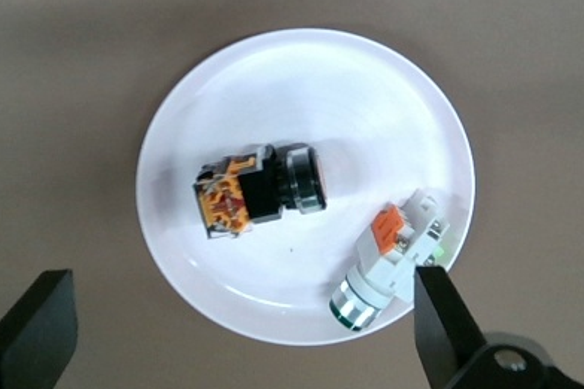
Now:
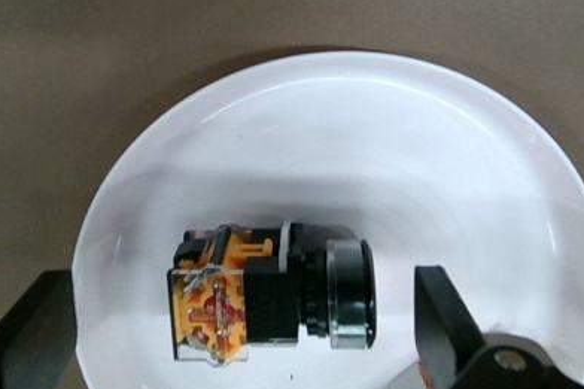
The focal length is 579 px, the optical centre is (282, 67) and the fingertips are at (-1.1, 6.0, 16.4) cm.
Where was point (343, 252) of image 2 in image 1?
[297, 156]
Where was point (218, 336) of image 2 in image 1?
[232, 219]
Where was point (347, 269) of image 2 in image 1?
[300, 165]
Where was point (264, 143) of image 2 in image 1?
[239, 99]
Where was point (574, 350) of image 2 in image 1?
[463, 194]
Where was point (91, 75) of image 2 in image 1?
[122, 77]
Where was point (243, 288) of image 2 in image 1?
[239, 185]
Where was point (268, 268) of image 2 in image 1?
[252, 170]
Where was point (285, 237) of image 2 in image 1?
[260, 151]
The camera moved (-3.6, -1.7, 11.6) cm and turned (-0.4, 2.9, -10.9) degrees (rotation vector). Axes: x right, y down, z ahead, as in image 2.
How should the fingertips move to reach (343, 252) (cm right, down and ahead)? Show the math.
Match in image 1: (297, 156)
Lens distortion: small
Without the rotation = (297, 156) rotated by (0.4, -2.9, 10.9) degrees = (251, 150)
Shift in y = 150 - 252 = -102 px
Pixels from centre = 150 - 67 = 83 px
Depth = (focal length * move down - pixels from centre * move ahead) / shift = (579 * (-1.7) - 83 * 11.6) / (-102) = (-984.3 - 962.8) / (-102) = -1947.1 / (-102) = 19.1 cm
Right of the camera = (x - centre x) * depth / focal length = (343 - 282) * 19.1 / 579 = 2.0 cm
Down from the camera = (y - centre y) * depth / focal length = (252 - 67) * 19.1 / 579 = 6.1 cm
Offset = (right, down, depth) - fingertips = (2.0, 6.1, 19.1) - (-1.1, 6.0, 16.4) = (3.1, 0.1, 2.7) cm
If I closed now, would that point be between the fingertips? no
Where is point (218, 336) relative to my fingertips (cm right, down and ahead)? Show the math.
Match in image 1: (232, 219)
Lens distortion: small
Without the rotation = (232, 219) rotated by (0.4, -2.9, 10.9) degrees = (175, 201)
Shift in y = 201 - 336 = -135 px
Pixels from centre = 201 - 67 = 134 px
Depth = (focal length * move down - pixels from centre * move ahead) / shift = (579 * (-1.7) - 134 * 11.6) / (-135) = (-984.3 - 1554.4) / (-135) = -2538.7 / (-135) = 18.8 cm
Right of the camera = (x - centre x) * depth / focal length = (218 - 282) * 18.8 / 579 = -2.1 cm
Down from the camera = (y - centre y) * depth / focal length = (336 - 67) * 18.8 / 579 = 8.7 cm
Offset = (right, down, depth) - fingertips = (-2.1, 8.7, 18.8) - (-1.1, 6.0, 16.4) = (-1.0, 2.7, 2.4) cm
If I closed now, would that point be between the fingertips? no
